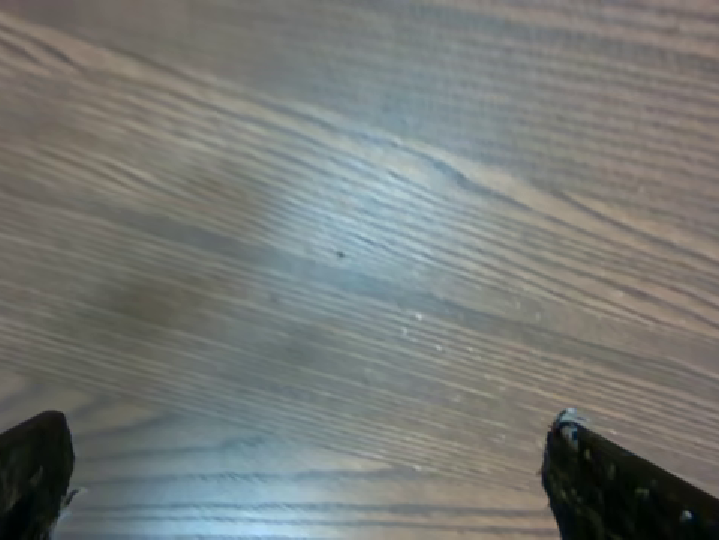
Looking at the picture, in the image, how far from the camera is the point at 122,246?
22.3cm

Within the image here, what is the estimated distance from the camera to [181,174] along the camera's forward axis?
226mm

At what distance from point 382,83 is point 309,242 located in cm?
8.7

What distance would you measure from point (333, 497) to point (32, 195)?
8.25 inches

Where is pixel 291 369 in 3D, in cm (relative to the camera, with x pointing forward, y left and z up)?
(24.2, 3.5, -5.0)

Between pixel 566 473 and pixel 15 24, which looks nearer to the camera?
pixel 566 473

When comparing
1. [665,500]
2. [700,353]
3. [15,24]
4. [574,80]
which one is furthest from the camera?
[700,353]

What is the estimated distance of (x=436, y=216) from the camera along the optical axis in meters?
0.25

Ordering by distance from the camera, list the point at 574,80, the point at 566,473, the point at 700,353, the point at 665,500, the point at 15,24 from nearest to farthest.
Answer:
the point at 665,500 → the point at 566,473 → the point at 15,24 → the point at 574,80 → the point at 700,353

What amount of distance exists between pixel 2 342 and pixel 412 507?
0.22 m

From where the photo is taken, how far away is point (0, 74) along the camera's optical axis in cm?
20.8

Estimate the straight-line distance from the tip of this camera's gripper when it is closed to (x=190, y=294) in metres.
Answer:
0.15

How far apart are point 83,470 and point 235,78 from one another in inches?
8.04

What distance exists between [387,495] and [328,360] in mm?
79

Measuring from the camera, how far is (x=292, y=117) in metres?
0.24

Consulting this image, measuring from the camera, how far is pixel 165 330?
9.01 inches

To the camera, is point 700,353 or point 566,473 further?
point 700,353

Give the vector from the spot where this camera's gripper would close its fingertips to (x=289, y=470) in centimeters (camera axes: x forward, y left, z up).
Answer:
(15.1, 2.6, -6.8)

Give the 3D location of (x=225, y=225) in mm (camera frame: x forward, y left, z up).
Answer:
(232, 65, 21)

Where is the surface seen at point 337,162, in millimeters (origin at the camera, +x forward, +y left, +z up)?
(241, 11, 53)

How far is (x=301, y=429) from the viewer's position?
0.24 m

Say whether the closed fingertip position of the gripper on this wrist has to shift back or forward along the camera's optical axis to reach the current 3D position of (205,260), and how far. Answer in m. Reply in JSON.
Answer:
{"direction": "forward", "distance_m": 0.136}

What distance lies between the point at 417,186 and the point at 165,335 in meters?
0.14

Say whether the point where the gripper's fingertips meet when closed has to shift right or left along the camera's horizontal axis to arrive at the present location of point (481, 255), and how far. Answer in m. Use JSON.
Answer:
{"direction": "right", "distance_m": 0.072}

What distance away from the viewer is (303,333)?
0.24 meters

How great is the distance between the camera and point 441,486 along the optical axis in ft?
0.86
